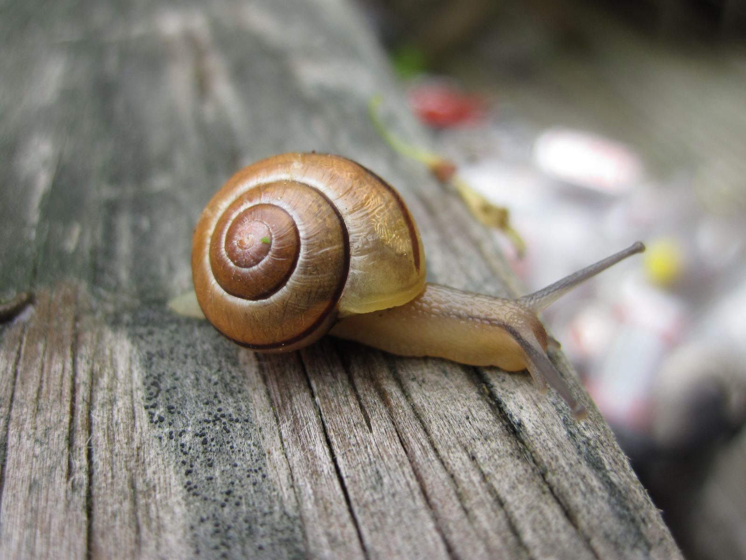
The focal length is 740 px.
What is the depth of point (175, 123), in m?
0.09
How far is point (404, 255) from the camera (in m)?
0.07
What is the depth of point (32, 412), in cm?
6.2
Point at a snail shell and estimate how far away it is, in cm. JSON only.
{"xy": [301, 250], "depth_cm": 6.5}
